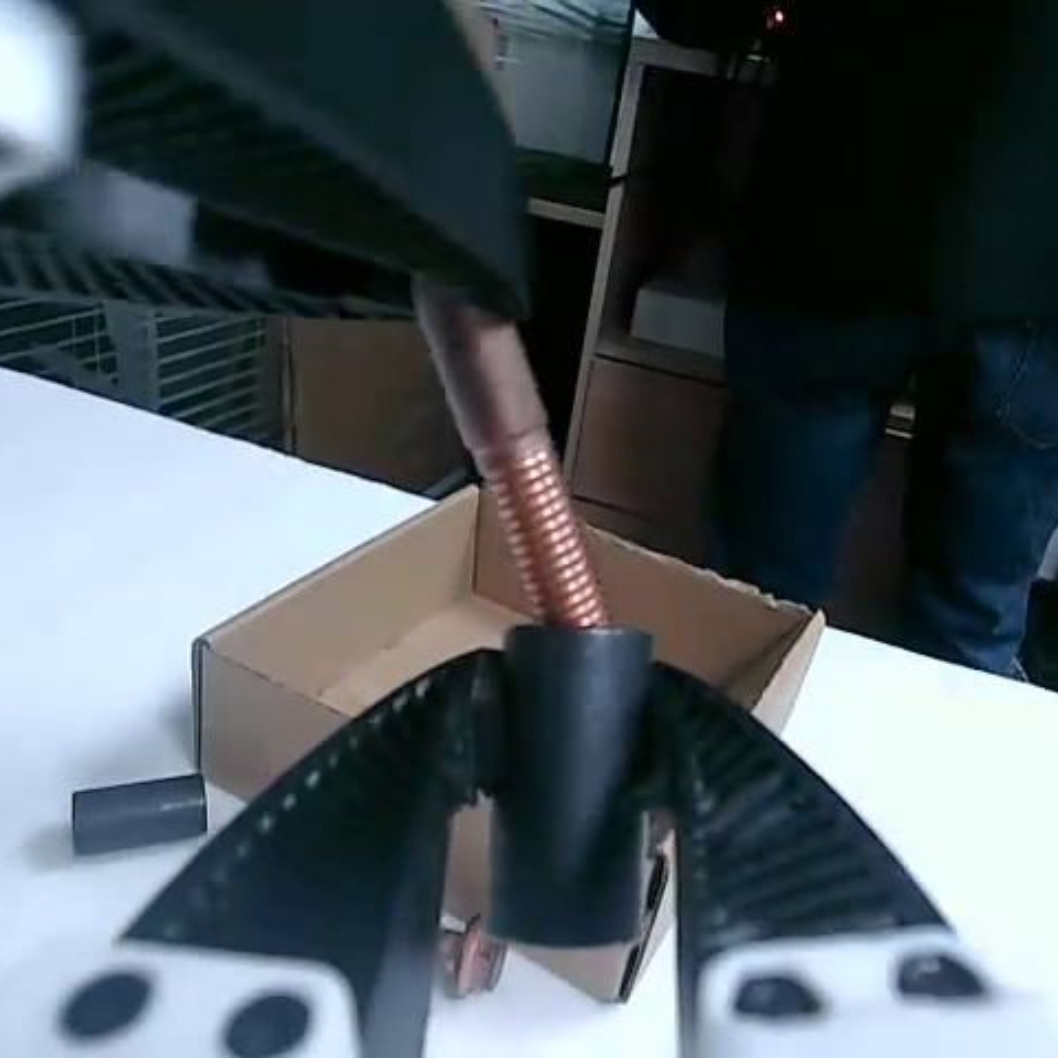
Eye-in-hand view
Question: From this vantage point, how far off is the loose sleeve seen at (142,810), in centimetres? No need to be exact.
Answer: About 28 centimetres

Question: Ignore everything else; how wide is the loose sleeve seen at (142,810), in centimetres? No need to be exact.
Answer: About 2 centimetres

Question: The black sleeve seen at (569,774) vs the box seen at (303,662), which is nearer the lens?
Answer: The black sleeve

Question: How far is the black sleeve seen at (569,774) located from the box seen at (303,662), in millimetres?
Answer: About 230 millimetres

